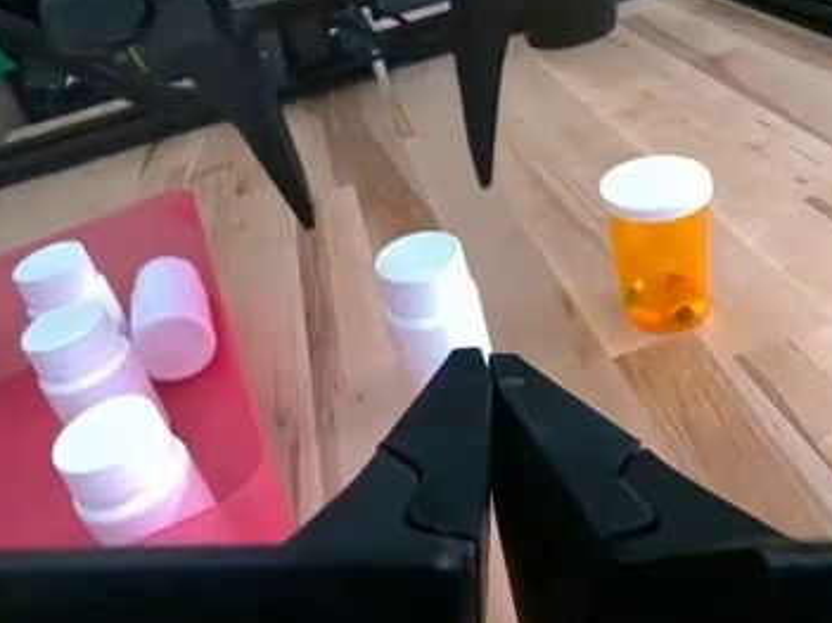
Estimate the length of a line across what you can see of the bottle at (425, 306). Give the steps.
True span ≈ 3.9 cm
Endpoints: (386, 320), (478, 289)
Apparent span = √((478 − 386)² + (320 − 289)²) = 97 px
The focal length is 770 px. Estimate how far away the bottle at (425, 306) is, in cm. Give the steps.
Depth = focal length × true span / apparent span = 770 × 3.9 / 97 = 31.0 cm
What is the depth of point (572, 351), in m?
0.339
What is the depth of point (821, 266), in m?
0.348
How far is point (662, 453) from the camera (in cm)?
28.1
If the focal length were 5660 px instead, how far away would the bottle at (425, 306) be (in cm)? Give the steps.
Depth = focal length × true span / apparent span = 5660 × 3.9 / 97 = 227.6 cm
